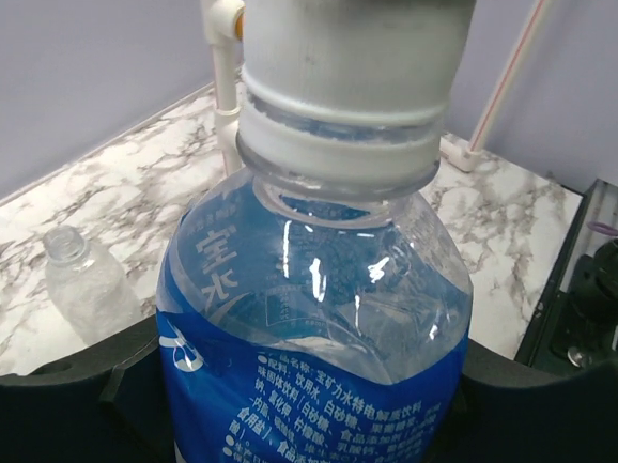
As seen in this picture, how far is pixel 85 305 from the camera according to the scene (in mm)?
377

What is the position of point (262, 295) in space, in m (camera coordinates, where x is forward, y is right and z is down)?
(0.069, -0.008, 0.011)

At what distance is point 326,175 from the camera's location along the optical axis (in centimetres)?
6.7

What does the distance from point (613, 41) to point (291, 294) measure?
788 mm

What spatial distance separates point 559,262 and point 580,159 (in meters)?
0.244

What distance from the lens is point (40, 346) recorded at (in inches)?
19.40

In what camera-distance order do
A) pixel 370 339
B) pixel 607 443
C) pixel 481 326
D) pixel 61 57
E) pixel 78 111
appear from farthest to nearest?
pixel 78 111, pixel 61 57, pixel 481 326, pixel 370 339, pixel 607 443

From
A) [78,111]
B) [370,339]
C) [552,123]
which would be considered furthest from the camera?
[552,123]

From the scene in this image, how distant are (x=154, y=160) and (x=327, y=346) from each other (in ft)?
2.327

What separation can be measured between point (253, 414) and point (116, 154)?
2.417 feet

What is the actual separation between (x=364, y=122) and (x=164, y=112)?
0.813 meters

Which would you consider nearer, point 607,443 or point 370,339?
point 607,443

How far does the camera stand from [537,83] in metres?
0.728

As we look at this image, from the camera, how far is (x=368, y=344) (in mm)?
65

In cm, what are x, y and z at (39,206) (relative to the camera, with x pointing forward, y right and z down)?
(62.6, -40.1, -3.6)

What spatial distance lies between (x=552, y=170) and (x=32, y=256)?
89.5cm

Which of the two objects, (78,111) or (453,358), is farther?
(78,111)

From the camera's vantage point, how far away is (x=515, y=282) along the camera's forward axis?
609 mm

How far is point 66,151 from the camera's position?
2.252 feet

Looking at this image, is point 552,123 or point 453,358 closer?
point 453,358

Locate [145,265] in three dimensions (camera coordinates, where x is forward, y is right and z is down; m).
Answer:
(0.576, -0.223, 0.047)

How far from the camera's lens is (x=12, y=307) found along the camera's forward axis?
52.1cm

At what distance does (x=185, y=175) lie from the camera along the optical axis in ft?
2.272
